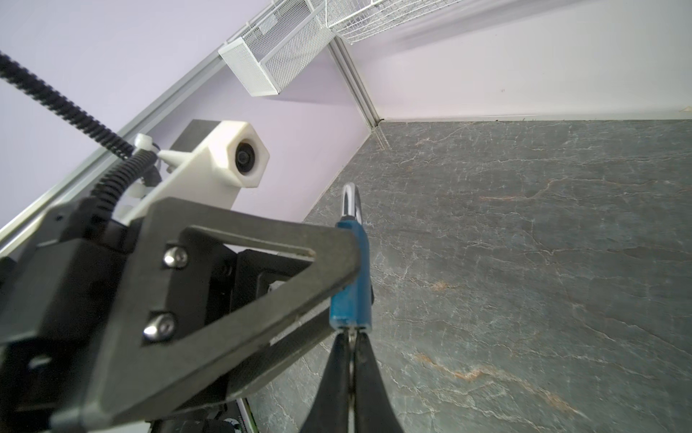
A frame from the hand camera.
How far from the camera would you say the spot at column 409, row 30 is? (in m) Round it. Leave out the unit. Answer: 0.54
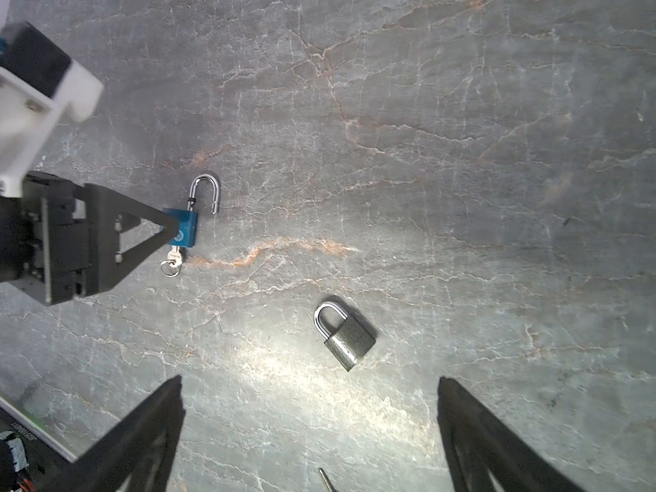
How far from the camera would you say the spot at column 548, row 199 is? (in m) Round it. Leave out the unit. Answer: 0.20
